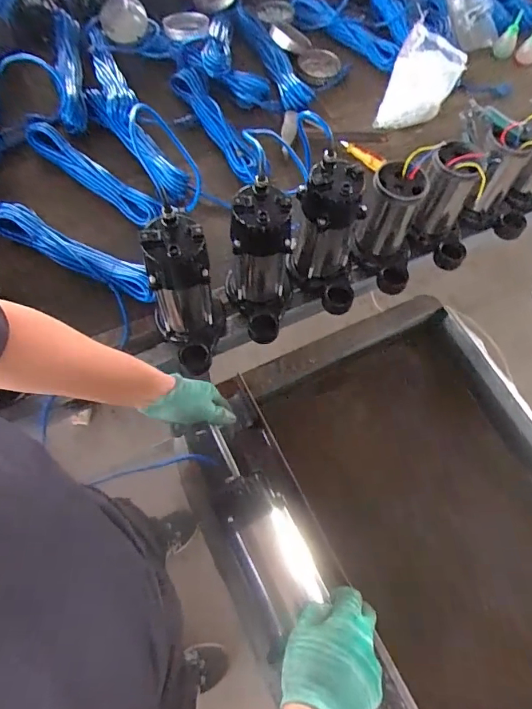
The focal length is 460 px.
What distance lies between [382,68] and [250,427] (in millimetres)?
1038

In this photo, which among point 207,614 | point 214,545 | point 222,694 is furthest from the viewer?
point 207,614

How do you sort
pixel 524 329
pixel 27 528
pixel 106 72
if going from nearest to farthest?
pixel 27 528 → pixel 106 72 → pixel 524 329

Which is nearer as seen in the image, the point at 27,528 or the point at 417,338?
the point at 27,528

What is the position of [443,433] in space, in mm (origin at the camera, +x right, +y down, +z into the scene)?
(408, 183, 1050)

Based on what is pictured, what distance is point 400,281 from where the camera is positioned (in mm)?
868

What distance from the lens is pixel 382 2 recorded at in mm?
1345

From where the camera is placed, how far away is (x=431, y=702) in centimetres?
91.1

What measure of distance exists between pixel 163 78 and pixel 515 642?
149.5 cm

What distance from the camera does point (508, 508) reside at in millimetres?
1038

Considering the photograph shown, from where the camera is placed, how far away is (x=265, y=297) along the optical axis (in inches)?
32.76

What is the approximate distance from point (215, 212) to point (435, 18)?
886 millimetres

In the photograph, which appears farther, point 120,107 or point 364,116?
point 364,116

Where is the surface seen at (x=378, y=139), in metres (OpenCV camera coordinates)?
(0.275, -0.523, 1.107)

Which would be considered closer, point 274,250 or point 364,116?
point 274,250

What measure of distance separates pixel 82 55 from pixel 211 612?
151.5cm

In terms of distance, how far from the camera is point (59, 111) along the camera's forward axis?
1.024 m

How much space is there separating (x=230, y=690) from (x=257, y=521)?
33.86 inches

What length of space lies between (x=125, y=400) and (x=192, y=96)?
83.2 cm

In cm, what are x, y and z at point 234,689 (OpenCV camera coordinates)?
(-8.0, 86.4, 117.4)

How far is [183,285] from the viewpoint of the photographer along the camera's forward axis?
681 mm

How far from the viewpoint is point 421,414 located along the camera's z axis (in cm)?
105.0

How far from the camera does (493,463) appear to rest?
106.6cm
